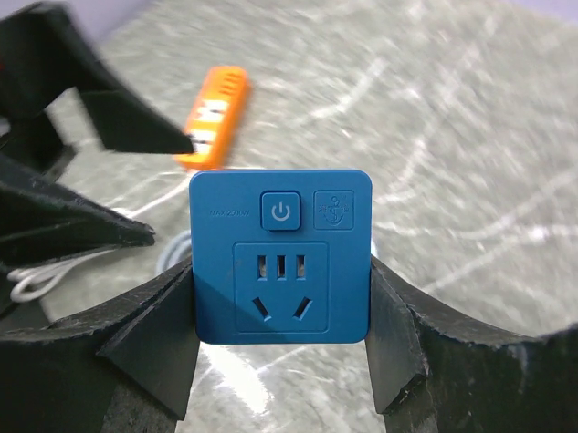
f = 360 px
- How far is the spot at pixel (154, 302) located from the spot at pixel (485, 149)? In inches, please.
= 15.9
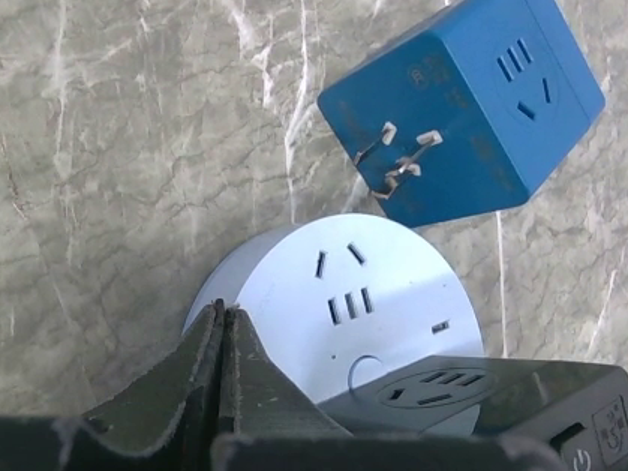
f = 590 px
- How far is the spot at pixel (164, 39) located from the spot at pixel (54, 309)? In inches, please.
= 3.6
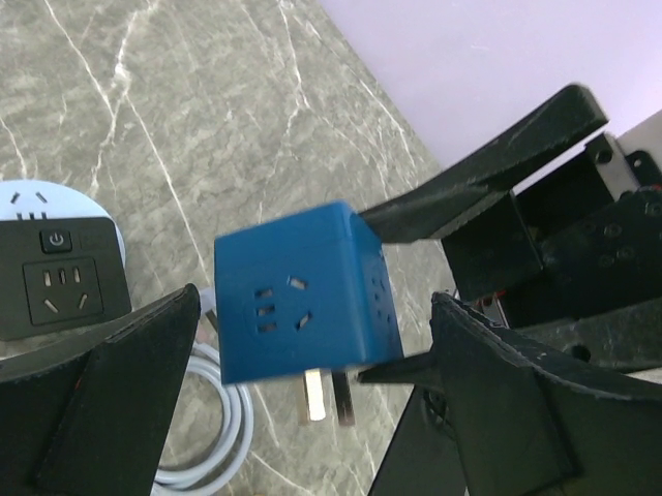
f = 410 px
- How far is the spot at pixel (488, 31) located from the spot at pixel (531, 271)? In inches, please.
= 19.4
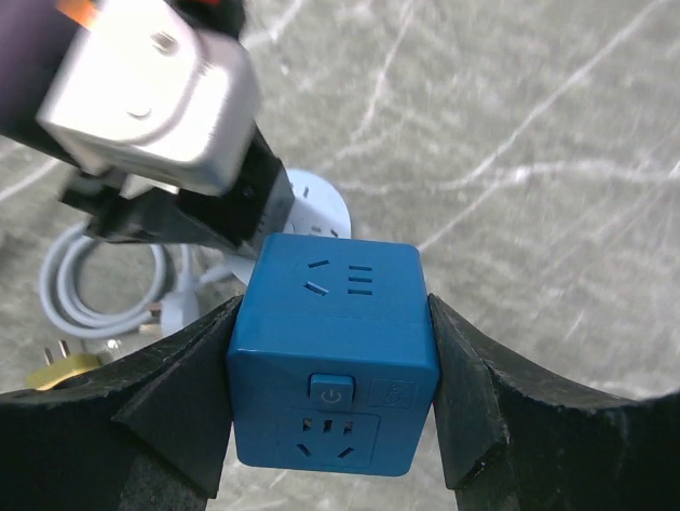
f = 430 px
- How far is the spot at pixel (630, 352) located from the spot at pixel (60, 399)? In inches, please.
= 14.6
